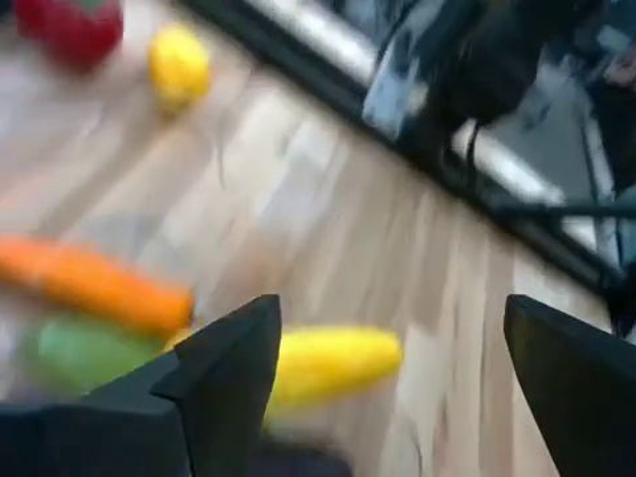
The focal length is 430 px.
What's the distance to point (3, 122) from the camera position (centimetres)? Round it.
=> 31cm.
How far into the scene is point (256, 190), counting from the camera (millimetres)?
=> 387mm.
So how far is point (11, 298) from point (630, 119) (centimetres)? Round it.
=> 410cm.
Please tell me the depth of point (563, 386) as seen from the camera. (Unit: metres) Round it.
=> 0.08m.
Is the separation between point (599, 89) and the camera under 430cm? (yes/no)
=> Yes.
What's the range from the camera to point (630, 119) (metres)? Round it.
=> 3.21m.
